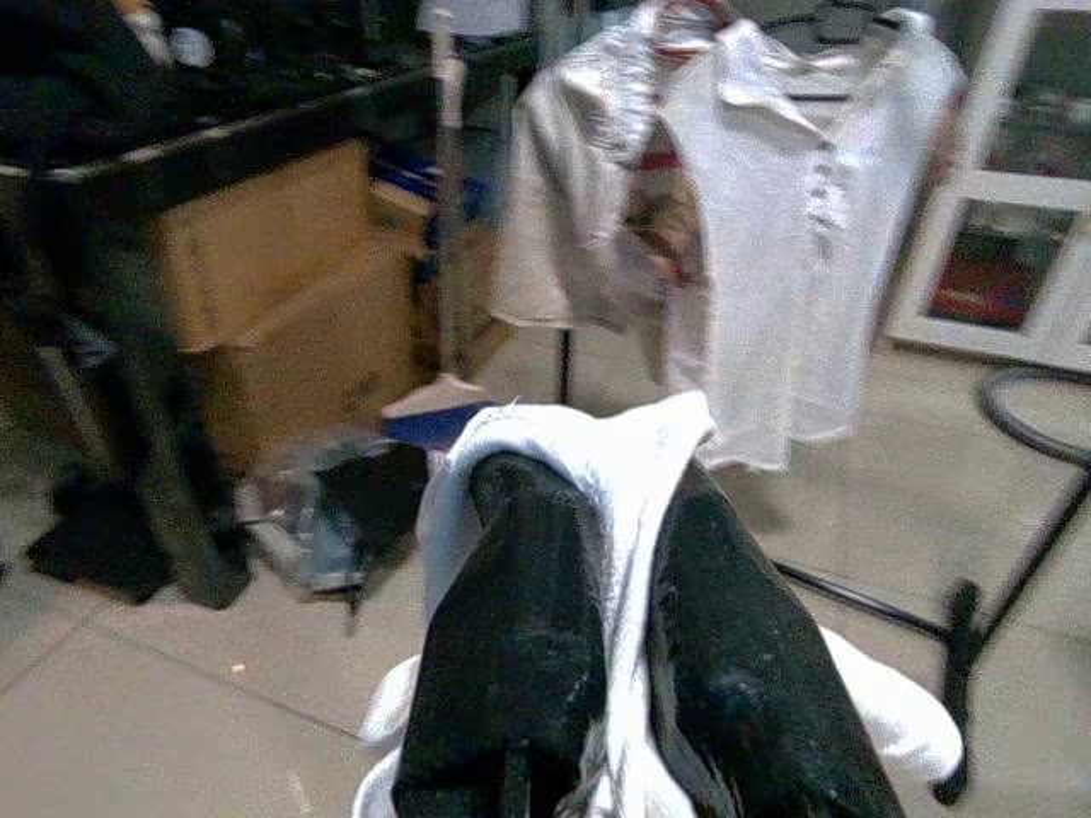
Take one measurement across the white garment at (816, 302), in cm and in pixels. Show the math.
Physical size ≈ 48.8 cm
Endpoints: (811, 59), (820, 438)
Apparent size = √((820 − 811)² + (438 − 59)²) = 379 px
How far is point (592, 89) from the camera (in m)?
0.770
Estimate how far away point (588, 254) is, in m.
0.844
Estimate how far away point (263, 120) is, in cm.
94.4
